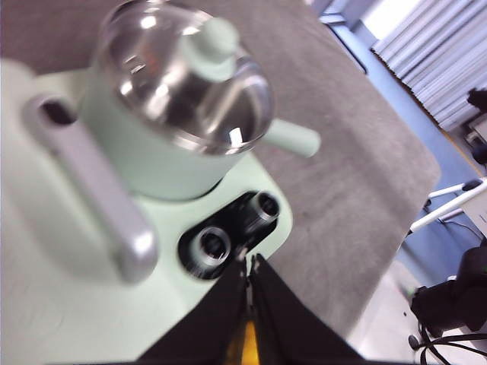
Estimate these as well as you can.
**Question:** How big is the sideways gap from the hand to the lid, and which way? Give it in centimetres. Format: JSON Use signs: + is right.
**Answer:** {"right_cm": -6.0}

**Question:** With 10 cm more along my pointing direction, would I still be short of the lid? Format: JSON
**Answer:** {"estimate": true}

